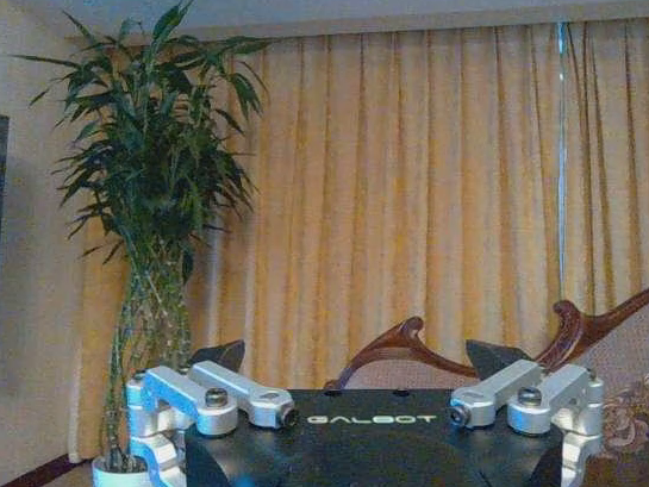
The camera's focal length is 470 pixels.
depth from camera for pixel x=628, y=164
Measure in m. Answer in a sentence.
Pixel x=628, y=164 sits about 2.23 meters away.
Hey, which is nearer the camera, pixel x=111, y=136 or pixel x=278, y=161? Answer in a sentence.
Pixel x=111, y=136 is closer to the camera.
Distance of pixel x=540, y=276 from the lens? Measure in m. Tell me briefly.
About 2.21 meters from the camera.
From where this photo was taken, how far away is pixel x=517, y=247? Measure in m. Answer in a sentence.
I'd say 2.25 meters.
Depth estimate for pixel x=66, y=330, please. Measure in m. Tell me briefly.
Depth: 2.51 meters.
